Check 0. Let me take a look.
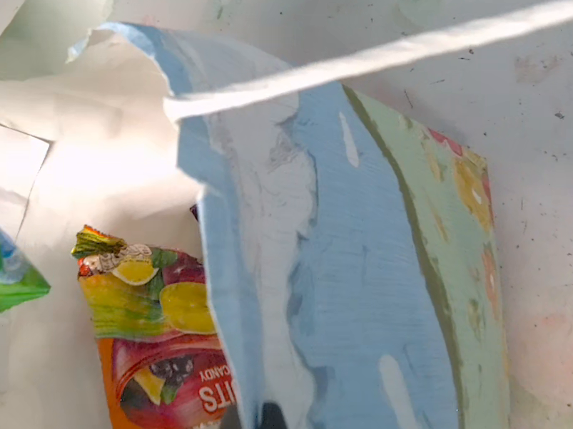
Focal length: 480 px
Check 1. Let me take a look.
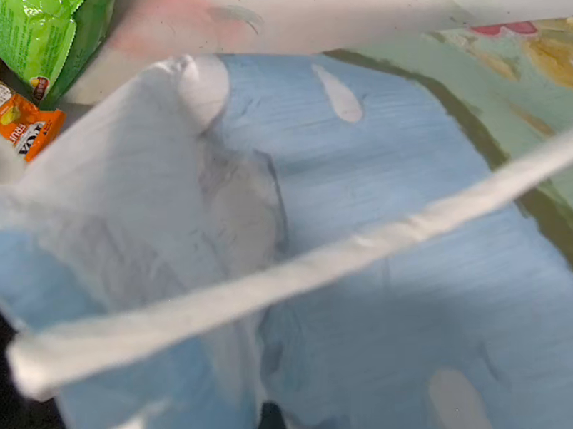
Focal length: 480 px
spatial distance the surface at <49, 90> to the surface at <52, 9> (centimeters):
6
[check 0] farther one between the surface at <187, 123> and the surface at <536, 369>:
surface at <536, 369>
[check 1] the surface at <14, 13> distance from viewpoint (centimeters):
34
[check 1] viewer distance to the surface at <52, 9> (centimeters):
34
